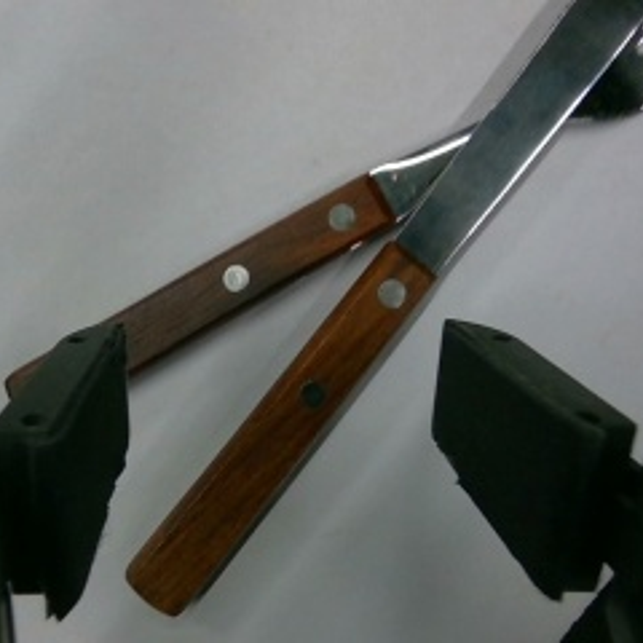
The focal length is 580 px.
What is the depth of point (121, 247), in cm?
14.2
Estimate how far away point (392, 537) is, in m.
0.13
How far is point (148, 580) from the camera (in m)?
0.13
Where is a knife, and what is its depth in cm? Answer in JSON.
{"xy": [188, 550], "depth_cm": 13.2}
